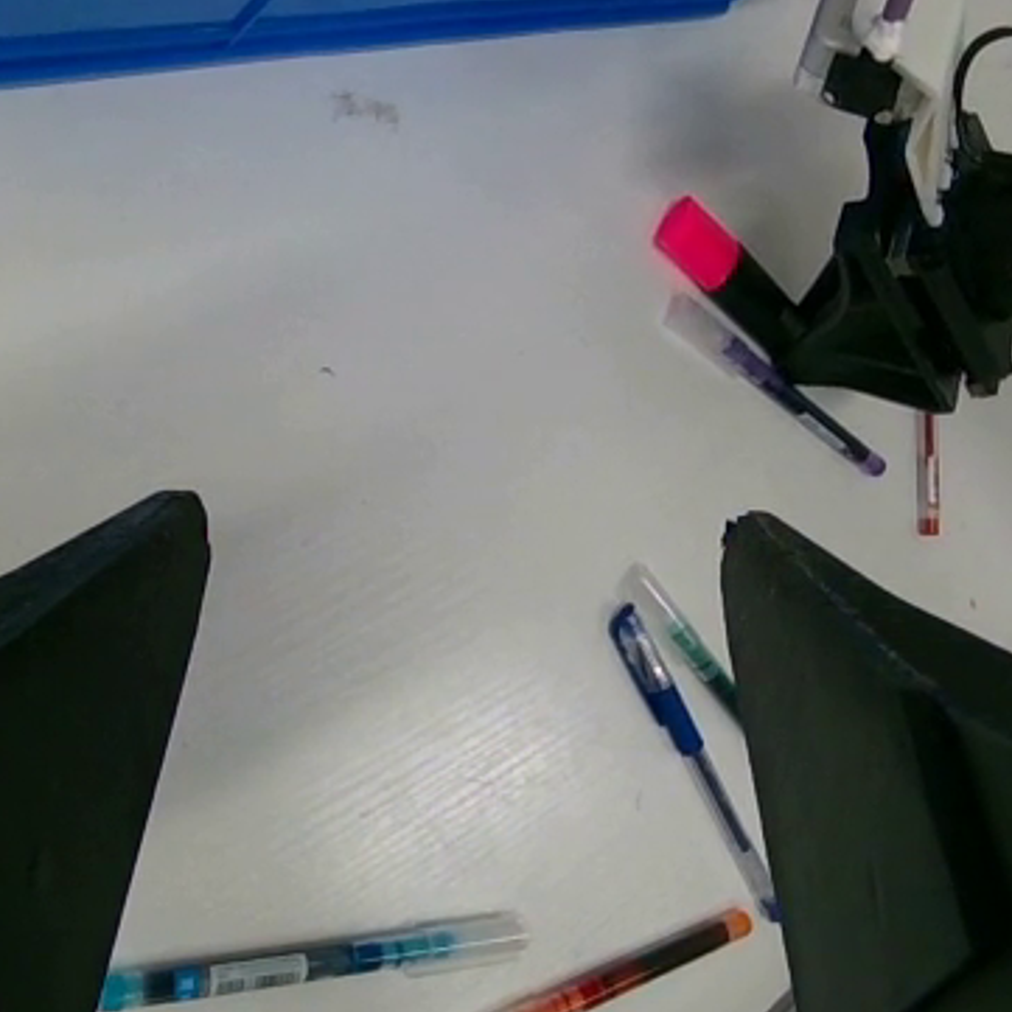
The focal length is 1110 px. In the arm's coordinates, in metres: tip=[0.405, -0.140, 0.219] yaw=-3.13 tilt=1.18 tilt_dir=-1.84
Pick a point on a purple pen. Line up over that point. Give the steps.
Purple pen: pixel (685, 315)
Spot straight below the gripper: (86, 581)
Gap right in the picture ≈ 0.231 m
Gap up in the picture ≈ 0.117 m
Picture right, in the arm's axes = (cos(yaw), sin(yaw)) = (cos(-3.13), sin(-3.13)) = (-1.000, -0.012)
Picture up, in the arm's axes = (-sin(yaw), cos(yaw)) = (0.012, -1.000)
Move = gap right × picture right + gap up × picture up = 0.231 × (-1.000, -0.012) + 0.117 × (0.012, -1.000) = (-0.230, -0.120) m
New position = tip + move = (0.405, -0.140) + (-0.230, -0.120) = (0.175, -0.260) m
Length of the move = √((-0.230)² + (-0.120)²) = 0.259 m
Lined up to begin with (within 0.02 m)? 0.259 ≥ 0.02, so no
